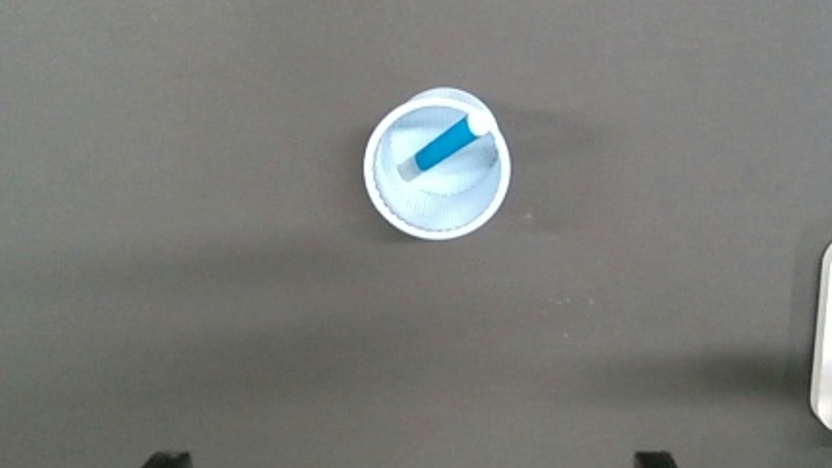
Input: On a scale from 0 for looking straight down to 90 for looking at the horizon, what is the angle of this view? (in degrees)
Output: Approx. 16 deg
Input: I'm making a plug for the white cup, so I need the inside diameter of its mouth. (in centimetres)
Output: Approx. 8 centimeters
